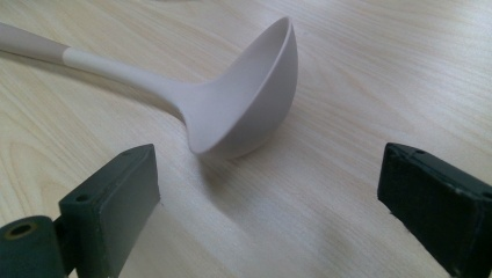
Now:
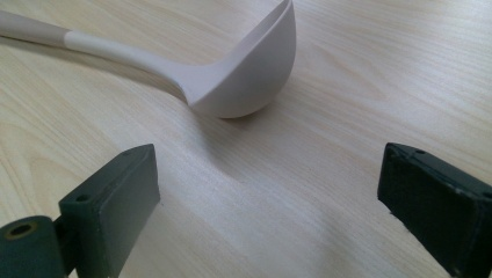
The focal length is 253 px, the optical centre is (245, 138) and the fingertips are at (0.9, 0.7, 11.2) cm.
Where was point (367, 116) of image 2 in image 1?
[375, 139]
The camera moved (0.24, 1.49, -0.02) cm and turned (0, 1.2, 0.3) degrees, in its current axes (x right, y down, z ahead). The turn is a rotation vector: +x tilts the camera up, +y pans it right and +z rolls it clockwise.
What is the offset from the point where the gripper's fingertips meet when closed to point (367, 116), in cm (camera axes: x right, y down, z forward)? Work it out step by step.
In image 1: (375, 139)
Lens distortion: small
Corrected for the turn = (375, 139) rotated by (0, -1.2, -0.3) degrees = (368, 138)
Disparity in y = 138 - 116 = 22 px
Pixels from centre = 138 - 138 = 0 px
Depth = (focal length × move down - pixels from centre × move ahead) / disparity = (253 × 1.49 - 0 × (-0.02)) / 22 = (376.97 - 0) / 22 = 376.97 / 22 = 17.1 cm
Right of the camera = (x - centre x) × depth / focal length = (367 - 245) × 17.1 / 253 = 8.2 cm
Down from the camera = (y - centre y) × depth / focal length = (116 - 138) × 17.1 / 253 = -1.5 cm
Offset = (right, down, depth) - fingertips = (8.2, -1.5, 17.1) - (0.9, 0.7, 11.2) = (7.3, -2.2, 5.9) cm
Would closing now pinch that exact spot? no
